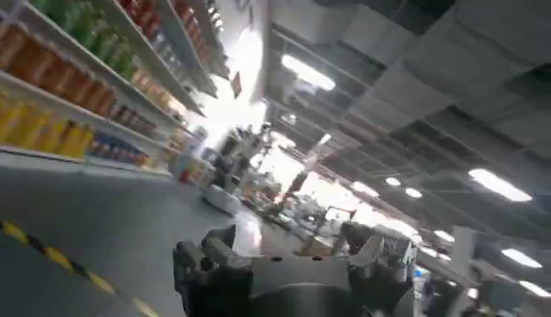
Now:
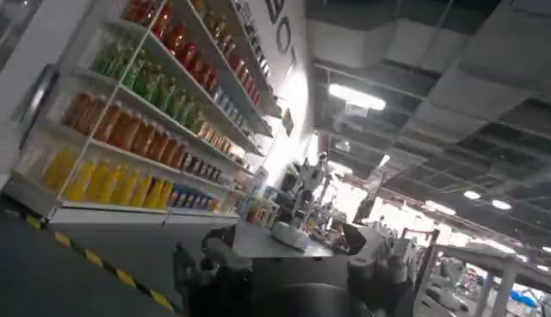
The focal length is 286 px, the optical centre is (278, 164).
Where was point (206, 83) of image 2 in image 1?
[145, 26]
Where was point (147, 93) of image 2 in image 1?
[64, 20]
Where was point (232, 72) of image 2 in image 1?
[177, 19]
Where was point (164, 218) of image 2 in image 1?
[81, 168]
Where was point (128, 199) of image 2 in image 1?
[33, 142]
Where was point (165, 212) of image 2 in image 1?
[82, 161]
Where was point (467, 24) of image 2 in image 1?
[417, 24]
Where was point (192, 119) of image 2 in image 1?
[124, 63]
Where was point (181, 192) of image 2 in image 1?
[104, 142]
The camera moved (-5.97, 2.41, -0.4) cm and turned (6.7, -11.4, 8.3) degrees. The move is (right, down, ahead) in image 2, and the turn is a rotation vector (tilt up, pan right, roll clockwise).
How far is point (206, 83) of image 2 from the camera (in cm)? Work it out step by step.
Match in image 1: (145, 26)
Lens distortion: small
Without the rotation = (145, 26) rotated by (-6.7, 11.4, -8.3) degrees = (199, 87)
Parallax in x = 199 - 206 = -7 px, too small to triangulate
Depth ≈ 207.1 cm
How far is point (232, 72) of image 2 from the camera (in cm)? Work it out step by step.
Match in image 1: (177, 19)
Lens distortion: small
Without the rotation = (177, 19) rotated by (-6.7, 11.4, -8.3) degrees = (225, 75)
Parallax in x = 225 - 232 = -7 px, too small to triangulate
Depth ≈ 233.4 cm
